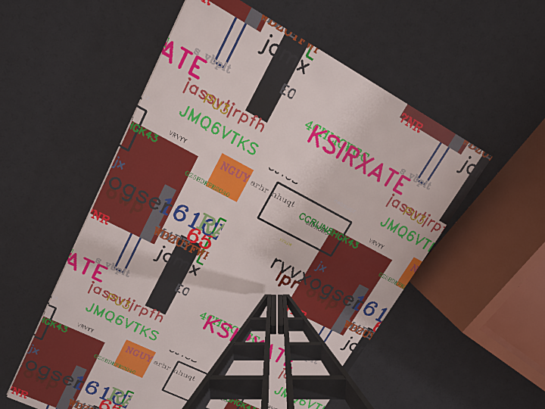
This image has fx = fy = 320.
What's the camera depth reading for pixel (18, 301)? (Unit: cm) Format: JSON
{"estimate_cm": 17.1}
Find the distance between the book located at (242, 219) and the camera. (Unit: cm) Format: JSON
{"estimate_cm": 15.2}
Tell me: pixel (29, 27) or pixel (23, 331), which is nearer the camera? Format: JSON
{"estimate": "pixel (29, 27)"}
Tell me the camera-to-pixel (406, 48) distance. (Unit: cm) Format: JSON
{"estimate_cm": 15.2}
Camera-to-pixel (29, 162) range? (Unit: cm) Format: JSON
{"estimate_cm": 15.6}
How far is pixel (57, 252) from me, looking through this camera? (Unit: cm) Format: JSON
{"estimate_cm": 16.6}
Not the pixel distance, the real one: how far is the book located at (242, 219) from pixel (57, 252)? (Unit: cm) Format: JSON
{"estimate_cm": 10.1}
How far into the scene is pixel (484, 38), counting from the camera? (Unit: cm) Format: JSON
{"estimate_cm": 15.3}
